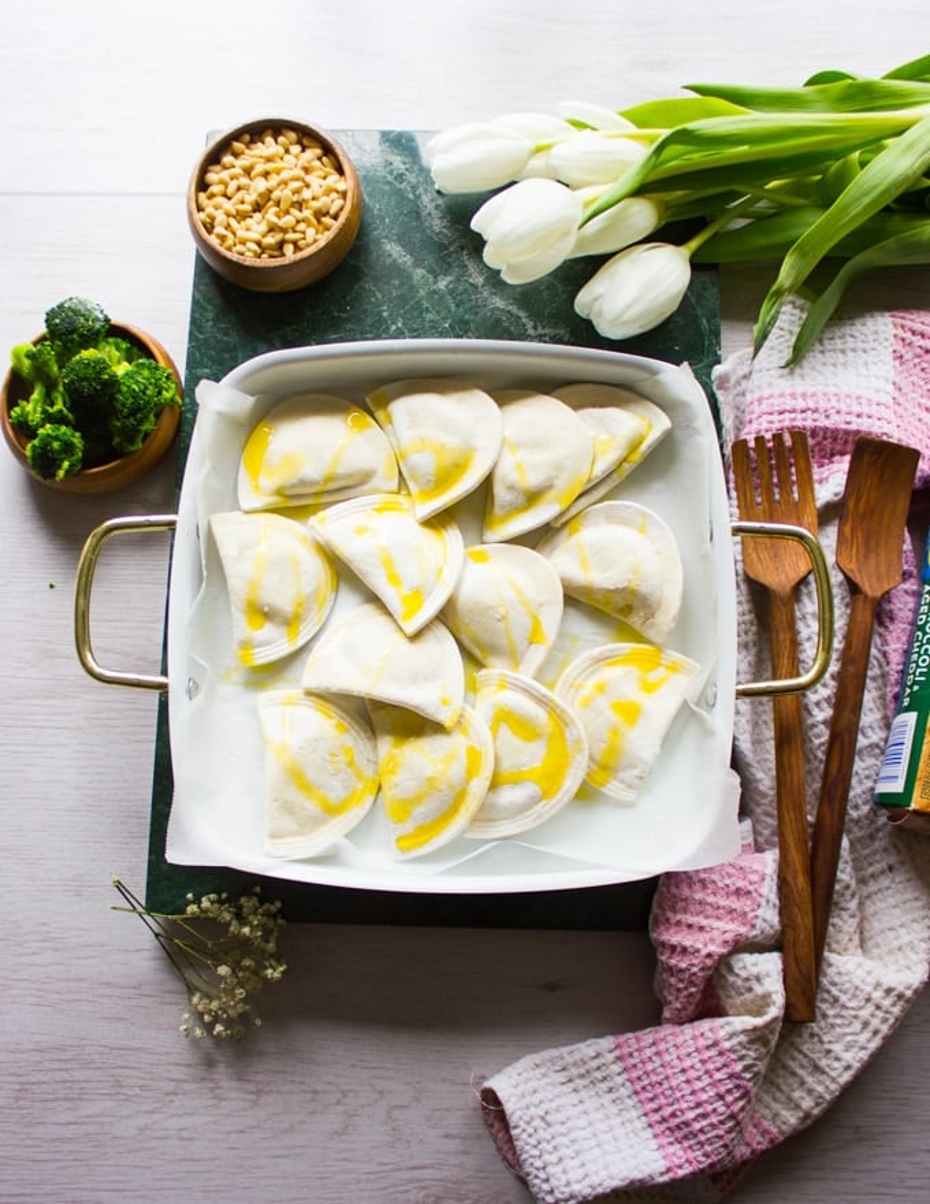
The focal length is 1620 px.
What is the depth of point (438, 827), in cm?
80.9
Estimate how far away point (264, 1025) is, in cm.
86.3
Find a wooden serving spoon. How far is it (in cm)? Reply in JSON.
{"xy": [869, 586], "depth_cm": 83.8}
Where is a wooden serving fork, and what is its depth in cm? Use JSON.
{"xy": [784, 665], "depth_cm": 83.9}
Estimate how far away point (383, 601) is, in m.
0.827
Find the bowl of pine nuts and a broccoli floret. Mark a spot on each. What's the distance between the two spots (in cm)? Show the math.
Bowl of pine nuts: pixel (274, 204), depth ≈ 83.8 cm
Broccoli floret: pixel (140, 402), depth ≈ 82.8 cm
Gap across the image ≈ 12.4 cm
Depth gap = 83.8 − 82.8 = 1.0 cm
Total distance = √(gap across the image² + depth gap²) = √(12.4² + 1.0²) = 12.4 cm
